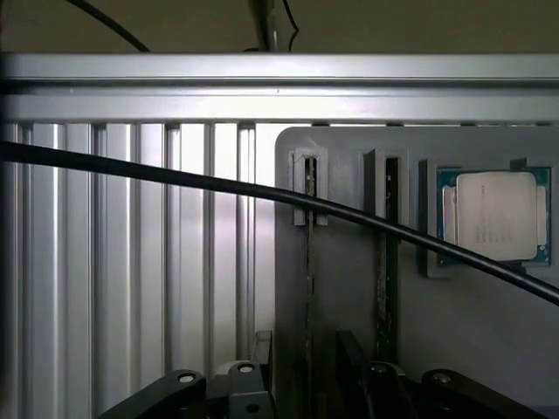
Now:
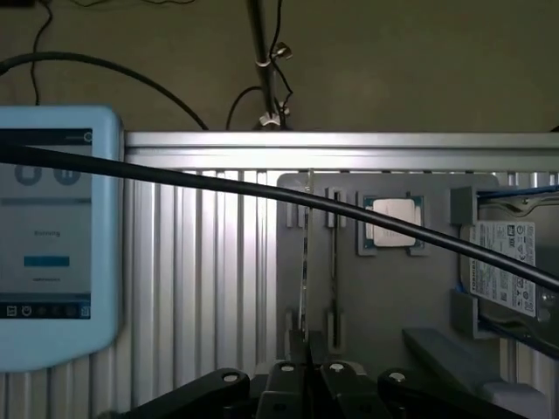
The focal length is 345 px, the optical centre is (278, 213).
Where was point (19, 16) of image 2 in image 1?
out of view
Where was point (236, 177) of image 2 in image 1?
[201, 136]
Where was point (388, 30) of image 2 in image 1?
out of view
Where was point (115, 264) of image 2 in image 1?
out of view
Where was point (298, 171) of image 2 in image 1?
[311, 124]
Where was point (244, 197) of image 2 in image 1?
[216, 172]
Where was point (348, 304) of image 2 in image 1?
[404, 364]
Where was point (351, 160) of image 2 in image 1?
[405, 104]
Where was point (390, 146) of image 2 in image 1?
[475, 79]
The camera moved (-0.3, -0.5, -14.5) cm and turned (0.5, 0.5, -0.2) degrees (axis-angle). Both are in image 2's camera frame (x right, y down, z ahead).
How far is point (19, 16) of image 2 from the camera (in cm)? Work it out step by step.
In image 1: out of view, so can't triangulate
Estimated depth ≈ 119.8 cm
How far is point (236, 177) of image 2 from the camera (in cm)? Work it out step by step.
In image 1: (201, 136)
Lens distortion: small
Corrected for the turn = (201, 136) rotated by (-0.5, -0.5, 0.2) degrees = (198, 139)
Shift in x = 198 - 236 = -38 px
Pixels from centre = 198 - 278 = -80 px
Depth = (focal length · move right - pixels from centre · move ahead) / shift = (345 · (-0.3) - (-80) · (-14.5)) / (-38) = (-103.5 - 1160) / (-38) = -1263.5 / (-38) = 33.2 cm
